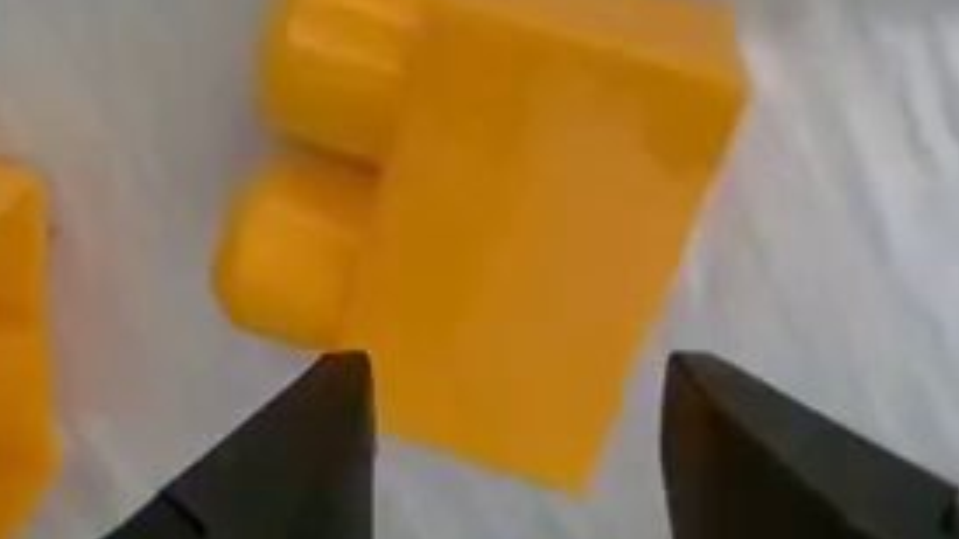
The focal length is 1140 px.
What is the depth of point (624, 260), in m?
0.147
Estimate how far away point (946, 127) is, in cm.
16.2
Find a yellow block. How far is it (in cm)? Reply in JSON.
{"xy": [512, 96], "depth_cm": 13.9}
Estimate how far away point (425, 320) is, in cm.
15.6
